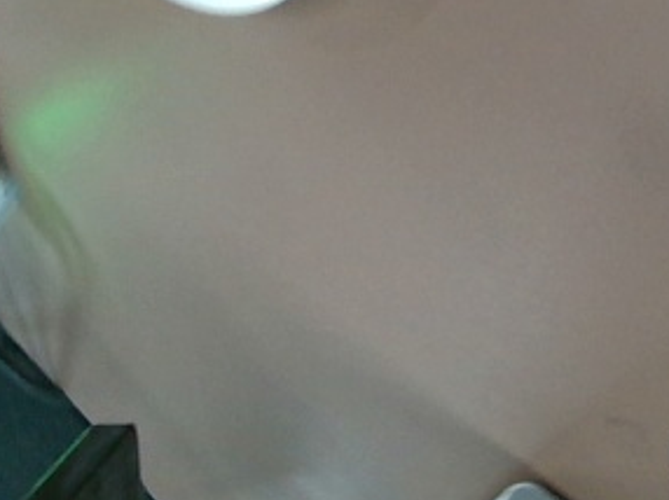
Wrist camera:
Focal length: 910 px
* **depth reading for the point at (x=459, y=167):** 372 millimeters
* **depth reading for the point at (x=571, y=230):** 356 millimeters
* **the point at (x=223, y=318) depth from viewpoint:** 563 millimeters
